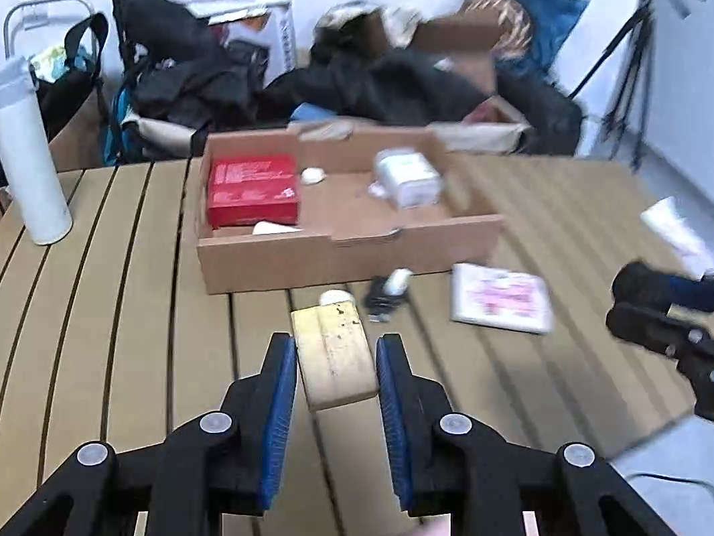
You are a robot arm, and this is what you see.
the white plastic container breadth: 9 centimetres
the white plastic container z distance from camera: 50 centimetres
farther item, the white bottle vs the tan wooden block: the white bottle
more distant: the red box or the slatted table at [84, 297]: the red box
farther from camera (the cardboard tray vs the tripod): the tripod
